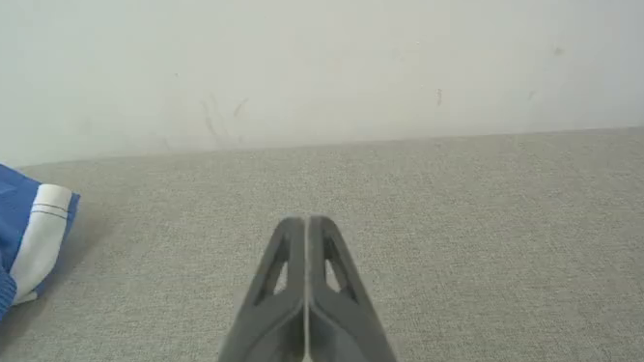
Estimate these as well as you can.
Which one's nearer, pixel (578, 317) or pixel (617, 39)?
pixel (578, 317)
what depth is pixel (421, 97) at
about 54.4 centimetres
Guess how far pixel (492, 15) is from the lens.
about 49.0 centimetres
Compute the norm of the vector from pixel (421, 97) to pixel (617, 39).
about 21.9 centimetres
I want to know how far pixel (19, 151) is from the camera.
about 56.8 centimetres
Depth estimate for pixel (64, 55), please.
about 49.9 centimetres
What distance is pixel (452, 123) from the camera at?
about 56.5 centimetres
